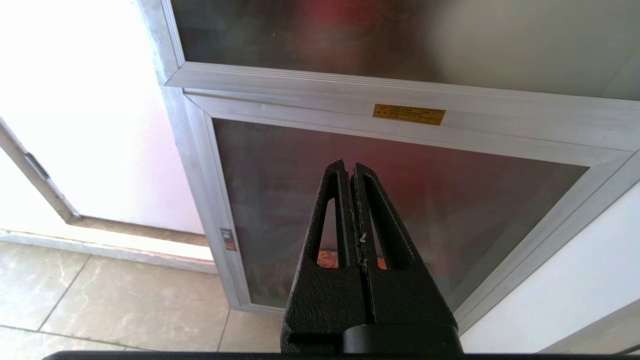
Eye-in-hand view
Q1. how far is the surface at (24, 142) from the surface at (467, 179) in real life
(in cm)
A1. Around 113.4 centimeters, point to point.

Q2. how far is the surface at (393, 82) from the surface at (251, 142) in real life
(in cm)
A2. Around 22.7 centimeters, point to point.

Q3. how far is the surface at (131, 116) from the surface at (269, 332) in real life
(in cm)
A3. Around 78.9 centimeters, point to point.

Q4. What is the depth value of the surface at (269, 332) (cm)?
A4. Looks like 109.6 centimeters.

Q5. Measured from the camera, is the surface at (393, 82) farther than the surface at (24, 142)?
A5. No

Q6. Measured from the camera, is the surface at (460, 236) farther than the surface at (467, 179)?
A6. Yes

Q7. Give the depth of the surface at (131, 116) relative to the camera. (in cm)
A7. Estimated at 77.8 centimeters.

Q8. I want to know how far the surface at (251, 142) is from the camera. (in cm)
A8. Around 49.6 centimeters.

